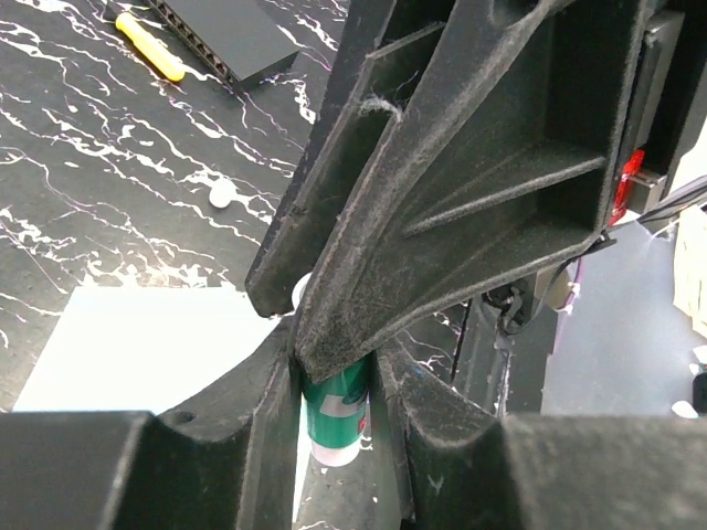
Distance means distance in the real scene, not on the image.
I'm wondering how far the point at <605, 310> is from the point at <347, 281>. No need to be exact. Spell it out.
Sixty-eight centimetres
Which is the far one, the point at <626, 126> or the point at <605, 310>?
The point at <605, 310>
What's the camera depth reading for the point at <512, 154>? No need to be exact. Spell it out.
Eleven centimetres
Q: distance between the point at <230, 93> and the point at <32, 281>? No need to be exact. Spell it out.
Twenty-eight centimetres
